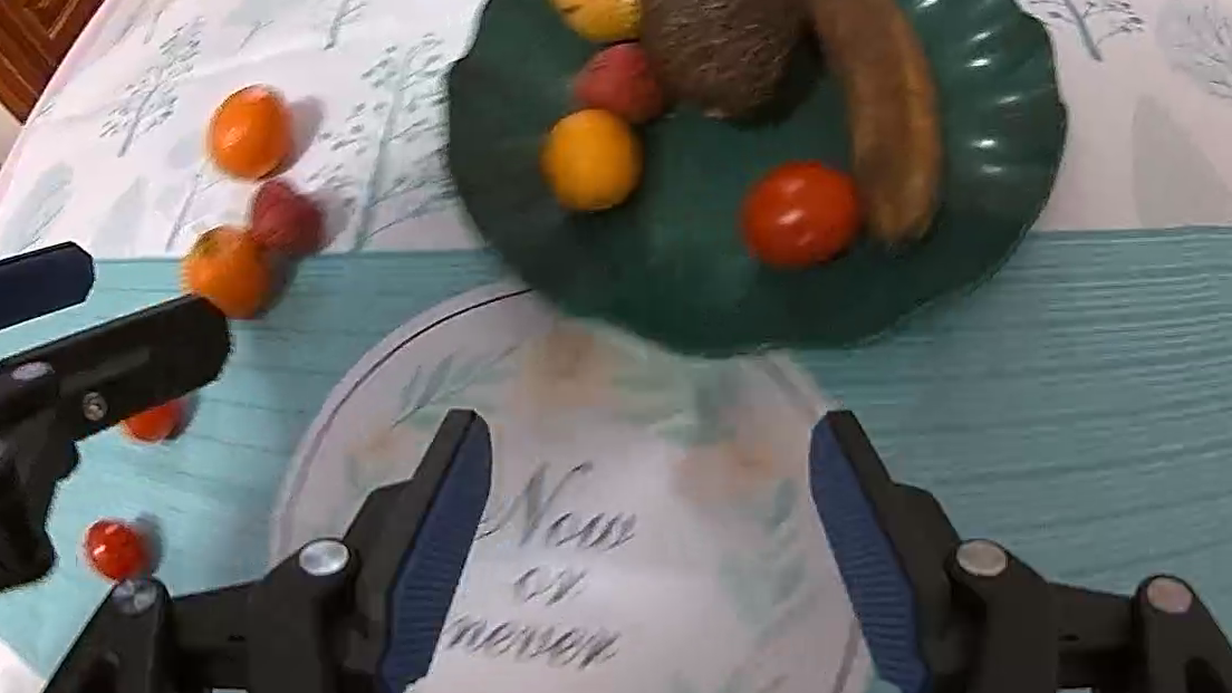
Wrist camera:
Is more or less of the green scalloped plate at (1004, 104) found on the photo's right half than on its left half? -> more
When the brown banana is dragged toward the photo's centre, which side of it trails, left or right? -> right
